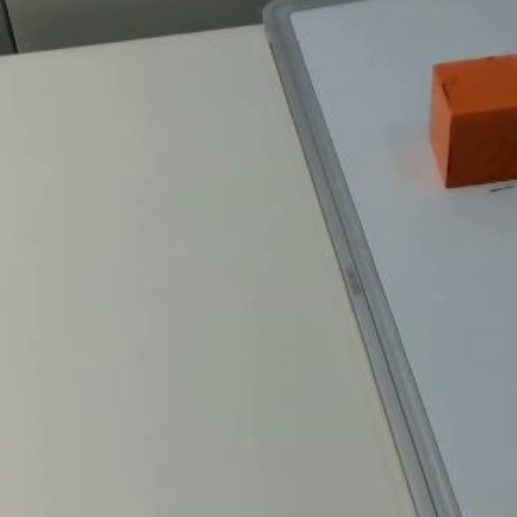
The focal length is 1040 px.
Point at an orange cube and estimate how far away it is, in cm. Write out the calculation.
Position in the image: (487, 105)
Edge pixels: (478, 60), (492, 179)
Apparent size = sqrt((492 - 478)**2 + (179 - 60)**2) = 120 px
Actual size ~ 6.7 cm
Depth = focal length * actual size / apparent size = 1040 * 6.7 / 120 = 58.1 cm
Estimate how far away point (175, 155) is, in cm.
66.0
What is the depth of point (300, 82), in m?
0.691
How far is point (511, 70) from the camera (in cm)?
58.5
